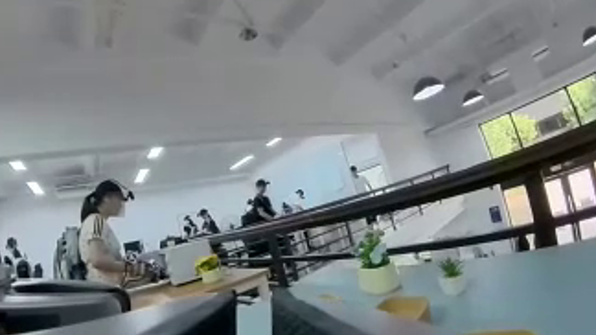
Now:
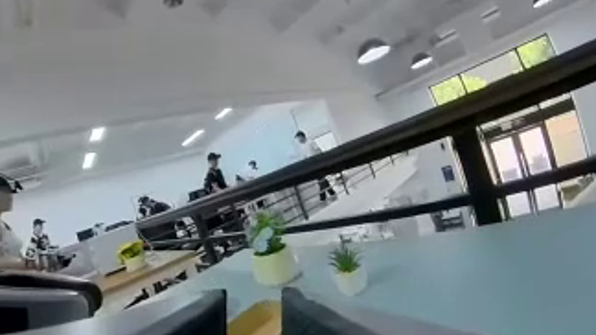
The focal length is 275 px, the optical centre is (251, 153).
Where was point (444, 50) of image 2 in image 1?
[495, 88]
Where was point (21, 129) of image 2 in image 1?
[95, 140]
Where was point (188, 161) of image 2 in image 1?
[234, 184]
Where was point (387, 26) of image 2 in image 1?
[440, 63]
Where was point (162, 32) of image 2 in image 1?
[228, 61]
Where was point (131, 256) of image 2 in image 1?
[208, 269]
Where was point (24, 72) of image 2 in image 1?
[101, 88]
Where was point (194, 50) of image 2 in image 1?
[256, 80]
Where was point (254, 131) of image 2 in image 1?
[303, 161]
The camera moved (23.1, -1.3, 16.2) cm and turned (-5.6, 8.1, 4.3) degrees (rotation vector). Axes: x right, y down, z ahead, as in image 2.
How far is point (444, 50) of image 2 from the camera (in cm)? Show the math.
Match in image 1: (495, 88)
Lens distortion: too large to triangulate
Depth by eye ~ 511.5 cm
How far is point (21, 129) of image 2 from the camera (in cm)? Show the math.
Match in image 1: (95, 140)
Lens distortion: too large to triangulate
Depth by eye ~ 222.3 cm
